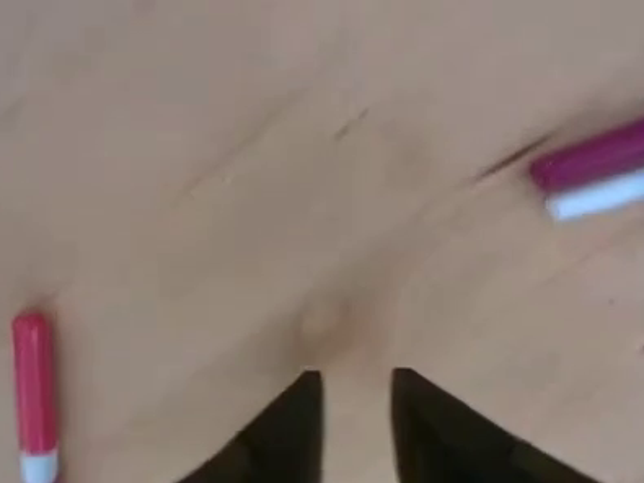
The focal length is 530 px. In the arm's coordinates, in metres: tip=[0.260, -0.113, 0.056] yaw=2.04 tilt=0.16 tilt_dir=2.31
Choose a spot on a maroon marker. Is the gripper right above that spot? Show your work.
Maroon marker: pixel (604, 155)
Going straight down, the gripper lands at: (291, 295)
Offset right in the picture: about 0.093 m
Offset up in the picture: about 0.045 m
Picture right, in the arm's axes = (cos(yaw), sin(yaw)) = (cos(2.04), sin(2.04)) = (-0.452, 0.892)
Picture up, in the arm's axes = (-sin(yaw), cos(yaw)) = (-0.892, -0.452)
Move = offset right * picture right + offset up * picture up = 0.093 * (-0.452, 0.892) + 0.045 * (-0.892, -0.452) = (-0.082, 0.063) m
Goal = tip + move = (0.260, -0.113) + (-0.082, 0.063) = (0.178, -0.050) m
Length of the move = sqrt((-0.082)^2 + 0.063^2) = 0.103 m
Lined up (within 0.02 m)? 0.103 >= 0.02, so no
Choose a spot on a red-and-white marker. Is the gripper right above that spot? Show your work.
Red-and-white marker: pixel (31, 327)
Going straight down, the gripper lands at: (291, 295)
Offset right in the picture: about -0.081 m
Offset up in the picture: about -0.006 m
Picture right, in the arm's axes = (cos(yaw), sin(yaw)) = (cos(2.04), sin(2.04)) = (-0.452, 0.892)
Picture up, in the arm's axes = (-sin(yaw), cos(yaw)) = (-0.892, -0.452)
Move = offset right * picture right + offset up * picture up = -0.081 * (-0.452, 0.892) + (-0.006) * (-0.892, -0.452) = (0.042, -0.070) m
Goal = tip + move = (0.260, -0.113) + (0.042, -0.070) = (0.302, -0.183) m
Length of the move = sqrt(0.042^2 + (-0.070)^2) = 0.082 m
Lined up (within 0.02 m)? 0.082 >= 0.02, so no
